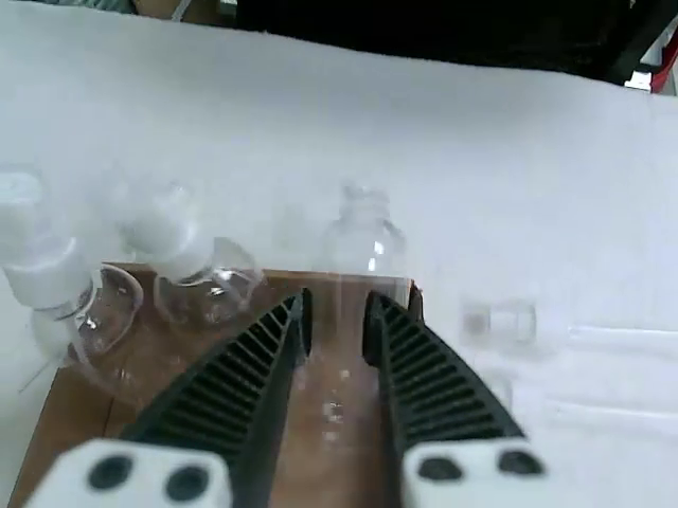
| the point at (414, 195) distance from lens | 32.2 cm |
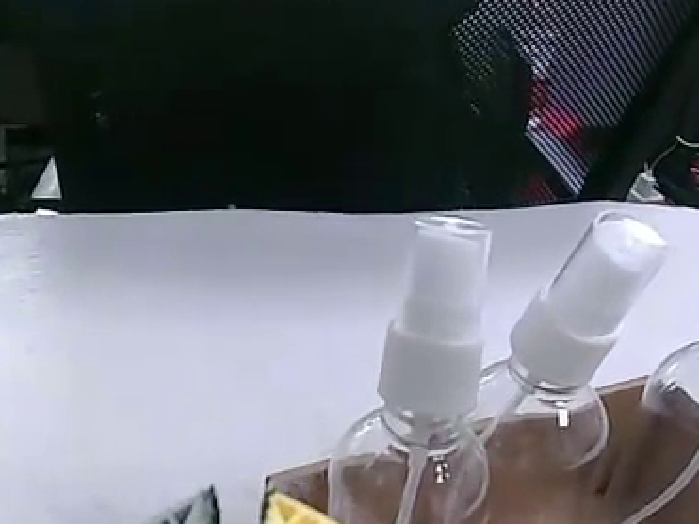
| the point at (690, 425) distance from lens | 25.5 cm |
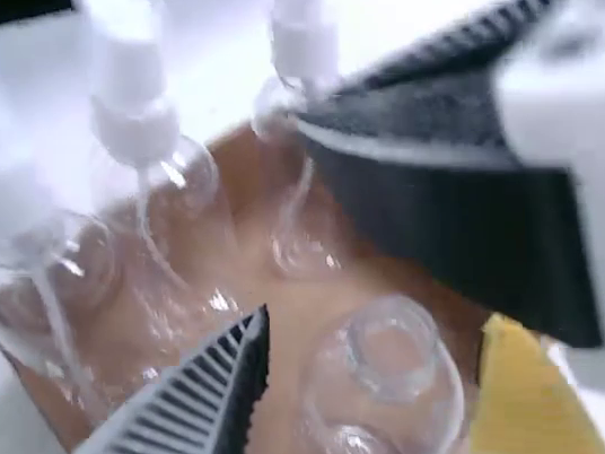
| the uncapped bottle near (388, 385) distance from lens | 21.9 cm |
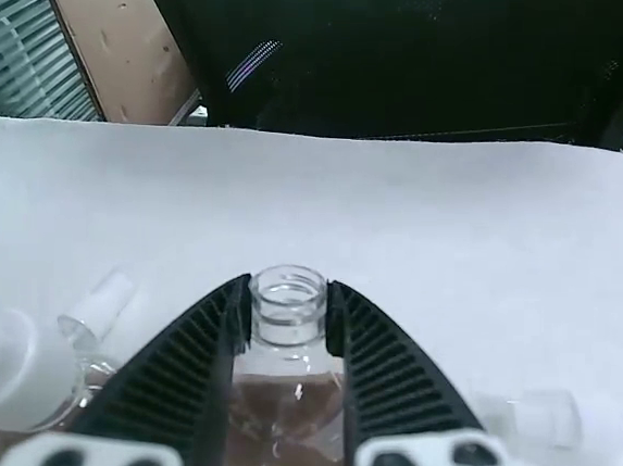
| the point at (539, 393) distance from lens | 22.1 cm |
